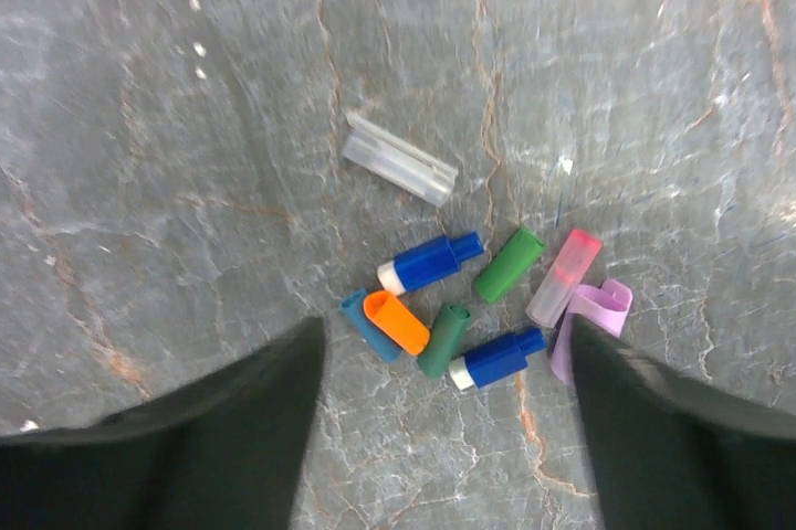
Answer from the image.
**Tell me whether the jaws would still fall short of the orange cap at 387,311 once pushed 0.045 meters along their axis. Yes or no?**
No

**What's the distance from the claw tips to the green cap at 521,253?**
0.048 meters

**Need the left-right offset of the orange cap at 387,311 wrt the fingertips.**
Left: 0.023 meters

